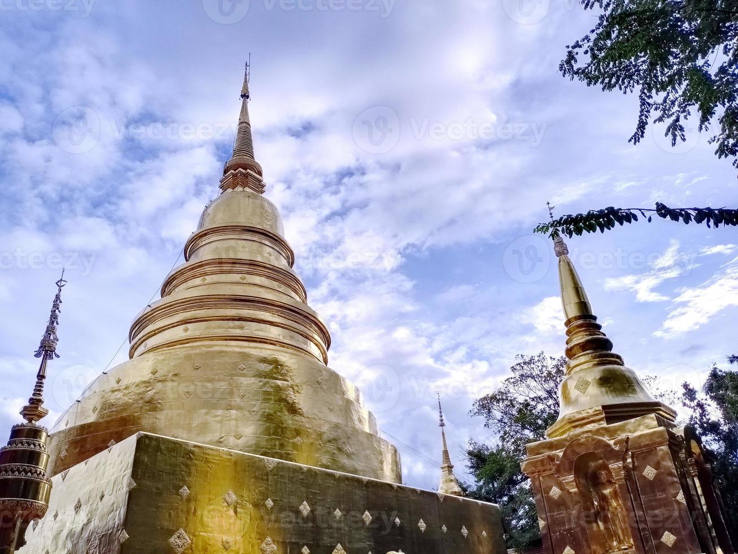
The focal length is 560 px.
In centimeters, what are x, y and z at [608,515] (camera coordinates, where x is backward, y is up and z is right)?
(-880, -378, 380)

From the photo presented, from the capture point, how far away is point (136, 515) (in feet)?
24.3

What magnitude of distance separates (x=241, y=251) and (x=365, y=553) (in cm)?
879

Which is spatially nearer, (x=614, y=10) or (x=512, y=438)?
(x=614, y=10)

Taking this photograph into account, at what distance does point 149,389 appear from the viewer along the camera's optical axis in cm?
1085

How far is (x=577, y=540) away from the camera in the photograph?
8695mm

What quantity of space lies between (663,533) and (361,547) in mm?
4634

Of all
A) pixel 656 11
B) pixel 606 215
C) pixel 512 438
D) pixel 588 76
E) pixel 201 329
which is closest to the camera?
pixel 606 215

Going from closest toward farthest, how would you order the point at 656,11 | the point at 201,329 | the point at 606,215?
the point at 606,215
the point at 656,11
the point at 201,329

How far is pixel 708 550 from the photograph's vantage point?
25.2 ft

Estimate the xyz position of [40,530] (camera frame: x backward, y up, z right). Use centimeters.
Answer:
(-874, -399, -517)

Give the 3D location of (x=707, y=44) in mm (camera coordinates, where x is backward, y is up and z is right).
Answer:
(-7289, 3043, 4440)

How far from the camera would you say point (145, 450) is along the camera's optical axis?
26.1 ft

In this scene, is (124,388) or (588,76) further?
(124,388)

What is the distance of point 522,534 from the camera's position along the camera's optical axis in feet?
75.2

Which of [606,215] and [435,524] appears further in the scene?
[435,524]

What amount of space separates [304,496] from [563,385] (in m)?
5.15

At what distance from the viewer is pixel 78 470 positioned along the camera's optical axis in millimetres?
8977

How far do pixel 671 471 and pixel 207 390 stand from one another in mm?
8051

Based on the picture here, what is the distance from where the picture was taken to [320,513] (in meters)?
9.23

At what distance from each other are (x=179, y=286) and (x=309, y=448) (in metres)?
6.47

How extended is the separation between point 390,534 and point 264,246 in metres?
8.94

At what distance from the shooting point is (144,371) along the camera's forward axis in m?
11.2
